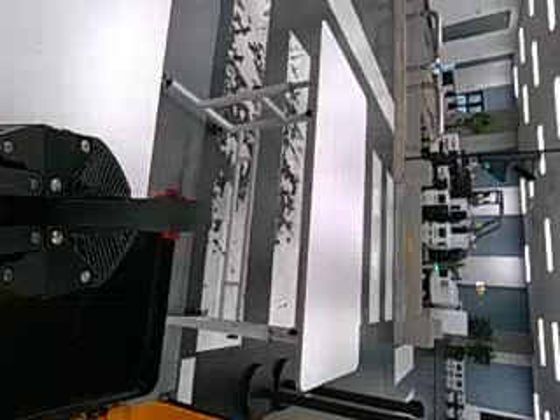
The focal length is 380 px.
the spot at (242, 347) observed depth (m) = 2.151
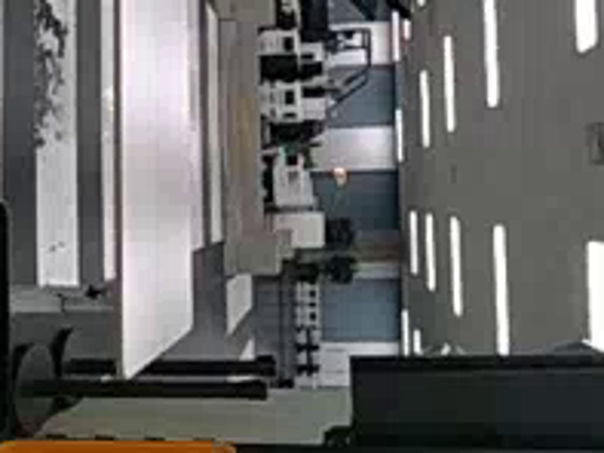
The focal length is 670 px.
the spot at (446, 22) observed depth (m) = 8.582
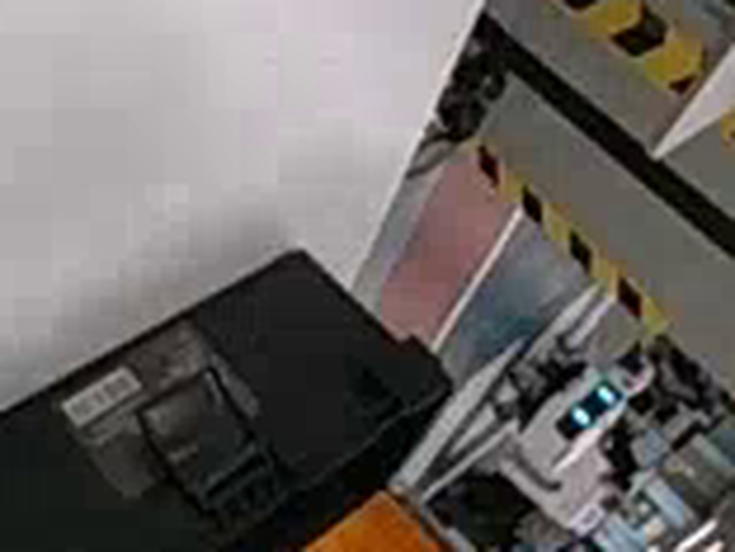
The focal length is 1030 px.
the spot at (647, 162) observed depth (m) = 1.778
